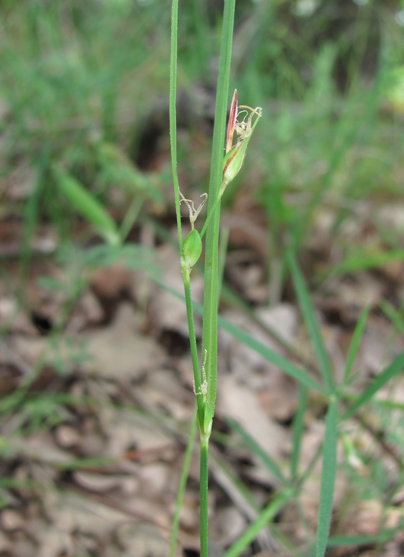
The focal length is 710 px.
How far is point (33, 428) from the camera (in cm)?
14.5
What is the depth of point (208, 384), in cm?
8.1
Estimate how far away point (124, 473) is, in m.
0.145
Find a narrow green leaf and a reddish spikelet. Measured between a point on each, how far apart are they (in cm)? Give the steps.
Narrow green leaf: at (258, 347), depth ≈ 10.7 cm
Reddish spikelet: at (231, 122), depth ≈ 7.9 cm
Difference in the image plane ≈ 2.8 cm
Depth difference = 10.7 - 7.9 = 2.8 cm
Straight-line distance = sqrt(difference in the image plane^2 + depth difference^2) = sqrt(2.8^2 + 2.8^2) = 4.0 cm
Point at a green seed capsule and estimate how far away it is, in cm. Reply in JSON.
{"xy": [192, 248], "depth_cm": 7.8}
